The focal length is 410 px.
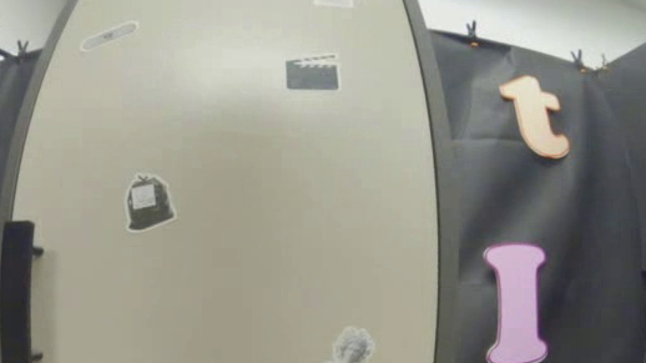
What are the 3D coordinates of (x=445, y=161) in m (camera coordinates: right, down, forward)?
(0.091, -0.021, 0.295)

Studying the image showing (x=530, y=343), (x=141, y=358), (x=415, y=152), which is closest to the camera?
(x=141, y=358)

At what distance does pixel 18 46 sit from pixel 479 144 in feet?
4.14

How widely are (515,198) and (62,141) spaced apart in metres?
0.74

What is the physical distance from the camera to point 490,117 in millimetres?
777

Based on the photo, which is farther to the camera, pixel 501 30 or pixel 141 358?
pixel 501 30

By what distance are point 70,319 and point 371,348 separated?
225mm

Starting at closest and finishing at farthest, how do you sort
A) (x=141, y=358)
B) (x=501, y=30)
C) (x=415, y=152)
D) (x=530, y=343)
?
1. (x=141, y=358)
2. (x=415, y=152)
3. (x=530, y=343)
4. (x=501, y=30)

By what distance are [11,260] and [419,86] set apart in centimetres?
35.0

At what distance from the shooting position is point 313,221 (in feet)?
0.91

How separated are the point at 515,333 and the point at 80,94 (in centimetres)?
81.1

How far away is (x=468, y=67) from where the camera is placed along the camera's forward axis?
2.712 ft

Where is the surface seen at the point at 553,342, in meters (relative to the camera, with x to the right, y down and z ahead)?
(0.503, 0.336, 0.690)

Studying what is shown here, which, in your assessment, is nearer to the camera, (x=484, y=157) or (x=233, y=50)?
(x=233, y=50)

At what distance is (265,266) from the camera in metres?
0.27

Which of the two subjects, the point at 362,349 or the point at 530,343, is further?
the point at 530,343

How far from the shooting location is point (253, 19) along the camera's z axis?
0.34m

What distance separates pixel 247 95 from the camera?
307 millimetres

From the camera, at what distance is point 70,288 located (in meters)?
0.25

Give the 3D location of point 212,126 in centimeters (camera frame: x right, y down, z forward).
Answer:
(-8.1, -5.0, 29.7)

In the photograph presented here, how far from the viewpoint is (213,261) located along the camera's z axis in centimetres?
26.4

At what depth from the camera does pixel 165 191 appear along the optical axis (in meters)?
0.28
